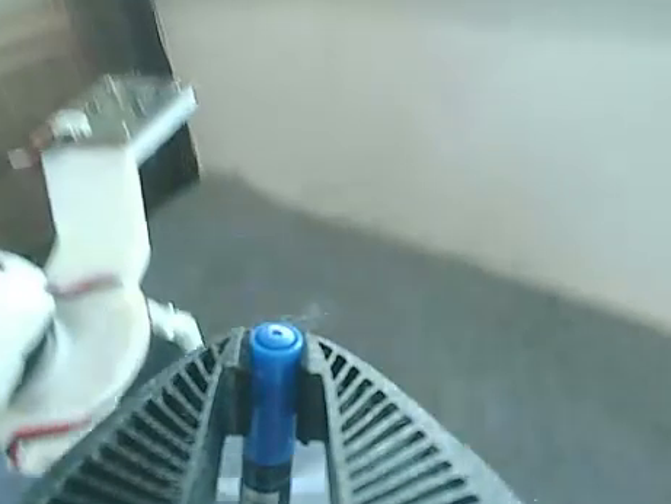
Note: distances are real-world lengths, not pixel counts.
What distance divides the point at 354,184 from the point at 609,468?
333 mm

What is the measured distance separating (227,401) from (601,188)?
1.389 ft

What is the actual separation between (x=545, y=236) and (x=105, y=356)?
424 mm

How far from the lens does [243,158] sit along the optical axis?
72.7 centimetres

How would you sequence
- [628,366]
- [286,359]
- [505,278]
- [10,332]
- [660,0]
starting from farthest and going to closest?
[505,278] > [628,366] > [660,0] > [10,332] > [286,359]

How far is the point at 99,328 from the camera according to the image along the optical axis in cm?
18.5

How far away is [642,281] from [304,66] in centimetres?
33.3

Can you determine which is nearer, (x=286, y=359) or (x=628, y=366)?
(x=286, y=359)

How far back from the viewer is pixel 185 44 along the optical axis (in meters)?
0.68

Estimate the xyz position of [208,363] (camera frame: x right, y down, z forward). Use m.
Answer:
(-0.024, 0.021, 0.123)

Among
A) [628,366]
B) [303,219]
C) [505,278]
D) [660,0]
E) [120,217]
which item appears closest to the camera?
[120,217]

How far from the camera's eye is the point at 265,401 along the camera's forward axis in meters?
0.12

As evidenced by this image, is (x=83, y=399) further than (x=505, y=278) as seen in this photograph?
No

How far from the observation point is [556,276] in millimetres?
545

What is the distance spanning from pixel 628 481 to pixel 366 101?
0.35 meters

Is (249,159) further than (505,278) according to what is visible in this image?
Yes

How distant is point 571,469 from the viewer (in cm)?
41.5

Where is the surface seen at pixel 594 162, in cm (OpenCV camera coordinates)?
(18.4, -6.4, 47.0)

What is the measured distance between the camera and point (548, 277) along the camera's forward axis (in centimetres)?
55.1

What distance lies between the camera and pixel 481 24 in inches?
18.22

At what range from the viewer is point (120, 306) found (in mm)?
187

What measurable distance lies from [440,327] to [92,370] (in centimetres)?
38.6

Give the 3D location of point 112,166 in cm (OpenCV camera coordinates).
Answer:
(-6.7, -2.6, 19.5)
